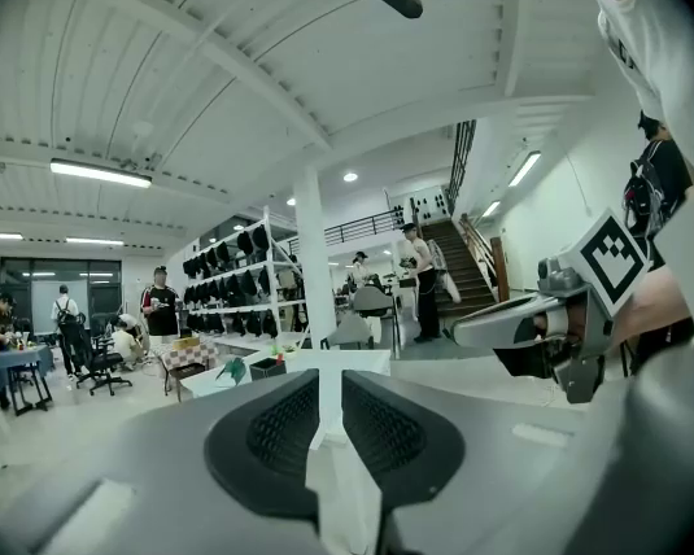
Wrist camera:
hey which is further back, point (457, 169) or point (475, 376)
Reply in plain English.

Comparing how far point (457, 169) and point (475, 376) are from the camera, the farther is point (457, 169).

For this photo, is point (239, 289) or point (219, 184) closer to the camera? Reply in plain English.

Weighing point (239, 289) against point (219, 184) for camera distance, the nearer is point (239, 289).

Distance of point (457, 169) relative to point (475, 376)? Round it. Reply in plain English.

A straight line from point (475, 376) to point (457, 169) would be 5.1 metres long.

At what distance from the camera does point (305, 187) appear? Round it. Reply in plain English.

The distance from the camera to point (305, 187) comes out to 2.1 metres.

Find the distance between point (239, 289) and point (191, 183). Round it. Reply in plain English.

Point (239, 289) and point (191, 183) sit about 1.8 metres from each other.

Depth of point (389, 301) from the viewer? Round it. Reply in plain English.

Point (389, 301) appears at a camera distance of 2.1 metres.

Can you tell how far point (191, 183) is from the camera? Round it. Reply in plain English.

The camera is separated from point (191, 183) by 2.1 metres.

